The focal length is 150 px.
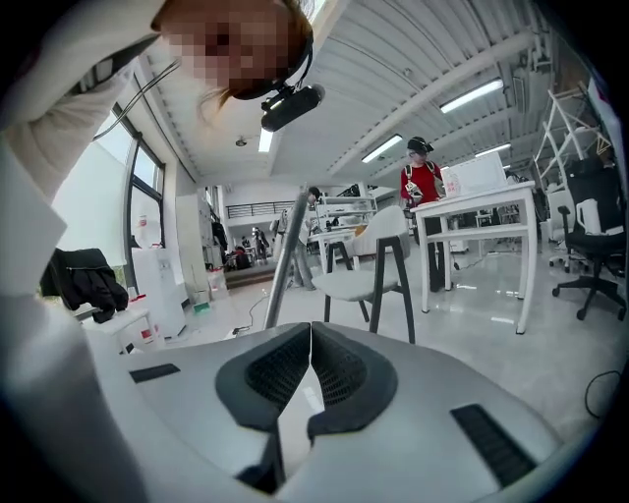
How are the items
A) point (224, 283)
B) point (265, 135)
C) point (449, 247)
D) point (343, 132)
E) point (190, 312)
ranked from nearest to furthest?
1. point (449, 247)
2. point (190, 312)
3. point (265, 135)
4. point (224, 283)
5. point (343, 132)

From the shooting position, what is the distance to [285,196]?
5.062 m

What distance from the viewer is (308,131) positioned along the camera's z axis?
2487 millimetres

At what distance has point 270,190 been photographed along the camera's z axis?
4.885 meters

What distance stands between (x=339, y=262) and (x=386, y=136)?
3.389m

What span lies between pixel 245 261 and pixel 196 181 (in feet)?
7.921

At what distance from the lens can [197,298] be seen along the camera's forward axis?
1.888 m

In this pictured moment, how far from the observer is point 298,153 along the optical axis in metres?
3.225

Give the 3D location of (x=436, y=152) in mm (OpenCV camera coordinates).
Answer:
(3538, -2768, 3094)

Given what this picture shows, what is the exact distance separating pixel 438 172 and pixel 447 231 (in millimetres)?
583

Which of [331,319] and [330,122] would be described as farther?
[330,122]

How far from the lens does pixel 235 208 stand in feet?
14.986

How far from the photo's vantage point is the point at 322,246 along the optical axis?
5.969 feet

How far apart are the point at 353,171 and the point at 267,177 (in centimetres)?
266.2

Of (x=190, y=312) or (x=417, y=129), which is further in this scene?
(x=417, y=129)

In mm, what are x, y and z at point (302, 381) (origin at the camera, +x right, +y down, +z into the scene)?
(-57, 647, 579)

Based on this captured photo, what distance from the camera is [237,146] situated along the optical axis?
248.7 cm

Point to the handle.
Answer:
[286,260]
